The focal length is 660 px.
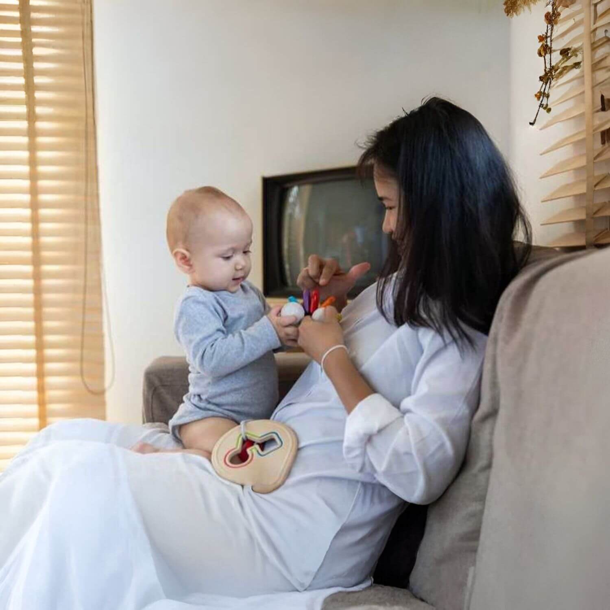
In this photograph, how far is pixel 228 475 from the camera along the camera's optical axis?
1.01 m

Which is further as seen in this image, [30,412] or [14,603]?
[30,412]

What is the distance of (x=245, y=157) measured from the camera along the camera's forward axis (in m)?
3.33

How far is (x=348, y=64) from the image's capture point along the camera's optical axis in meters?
3.29

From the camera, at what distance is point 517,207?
3.32 feet

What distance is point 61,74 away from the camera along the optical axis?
2.85 m

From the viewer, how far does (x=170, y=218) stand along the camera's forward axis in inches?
52.9

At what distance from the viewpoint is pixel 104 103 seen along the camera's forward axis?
327 cm

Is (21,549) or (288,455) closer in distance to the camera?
(21,549)

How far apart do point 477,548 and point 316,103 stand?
279 cm

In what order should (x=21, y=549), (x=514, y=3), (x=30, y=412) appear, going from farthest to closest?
(x=30, y=412) > (x=514, y=3) > (x=21, y=549)

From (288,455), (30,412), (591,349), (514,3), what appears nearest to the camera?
(591,349)

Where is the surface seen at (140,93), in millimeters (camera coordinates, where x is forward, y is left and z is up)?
(3283, 812, 1045)

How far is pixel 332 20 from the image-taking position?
3.28m

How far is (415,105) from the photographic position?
318cm

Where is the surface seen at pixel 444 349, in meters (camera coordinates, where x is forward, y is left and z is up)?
(0.95, -0.20, -0.06)

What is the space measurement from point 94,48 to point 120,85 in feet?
0.69

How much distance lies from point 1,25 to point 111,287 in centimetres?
125

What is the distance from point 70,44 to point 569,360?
278 cm

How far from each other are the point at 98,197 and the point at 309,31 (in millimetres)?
1323

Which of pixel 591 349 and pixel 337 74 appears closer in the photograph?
pixel 591 349

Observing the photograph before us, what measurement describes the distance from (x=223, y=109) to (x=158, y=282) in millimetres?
924

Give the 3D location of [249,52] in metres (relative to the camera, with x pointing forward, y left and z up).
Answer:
(3.30, 0.28, 1.26)
